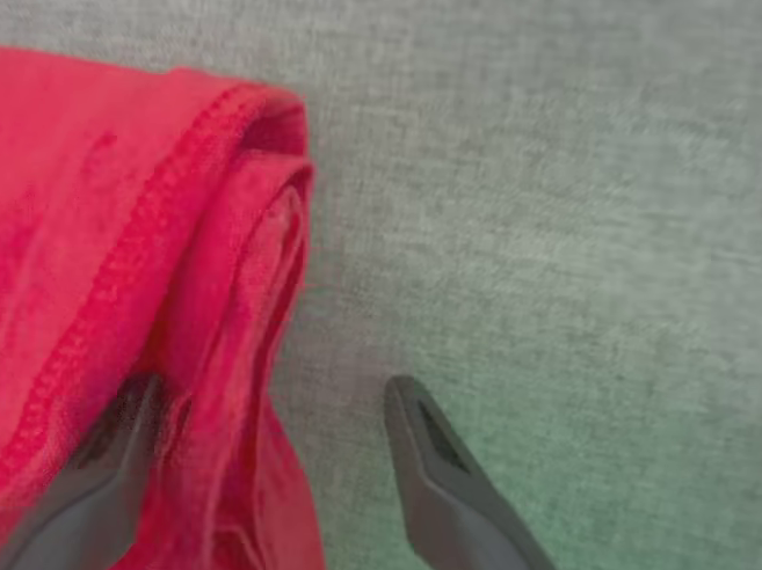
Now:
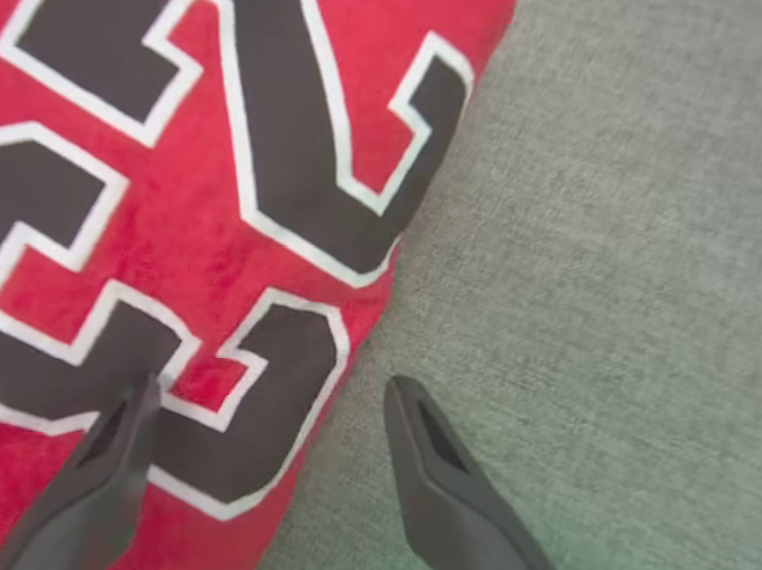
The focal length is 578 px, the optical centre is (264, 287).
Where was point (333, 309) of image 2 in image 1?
moved
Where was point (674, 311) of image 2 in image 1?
[157, 43]
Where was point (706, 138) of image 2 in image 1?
out of view
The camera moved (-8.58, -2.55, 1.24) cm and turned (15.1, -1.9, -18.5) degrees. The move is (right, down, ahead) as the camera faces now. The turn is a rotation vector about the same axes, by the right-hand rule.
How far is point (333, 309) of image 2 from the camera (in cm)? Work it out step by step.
Match in image 1: it moved, so can't triangulate
Depth ≈ 10.6 cm
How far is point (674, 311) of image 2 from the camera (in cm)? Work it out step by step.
Match in image 1: (157, 43)
Lens distortion: small
Without the rotation = (157, 43) rotated by (-15.1, 1.9, 18.5) degrees = (237, 190)
Parallax in x = 237 − 674 = -437 px
Pixels from centre = 237 − 264 = -27 px
Depth = (focal length × move right − pixels from centre × move ahead) / parallax = (578 × (-8.58) − (-27) × 1.24) / (-437) = (-4959.24 − (-33.48)) / (-437) = -4925.76 / (-437) = 11.3 cm
